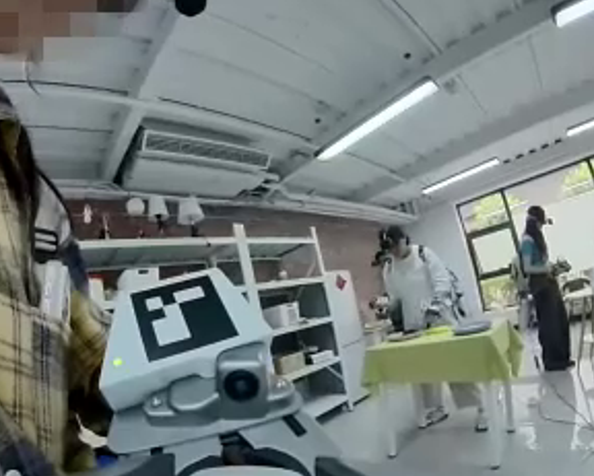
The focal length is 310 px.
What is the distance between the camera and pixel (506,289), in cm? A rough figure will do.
I'd say 481 cm.
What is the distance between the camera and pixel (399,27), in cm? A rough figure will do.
I'd say 212 cm.
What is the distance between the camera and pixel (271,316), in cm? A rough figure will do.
I'd say 280 cm.
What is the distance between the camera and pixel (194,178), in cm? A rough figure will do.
I'd say 280 cm.
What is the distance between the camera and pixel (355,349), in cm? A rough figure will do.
I'd say 319 cm.
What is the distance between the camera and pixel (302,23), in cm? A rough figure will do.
I'd say 193 cm.
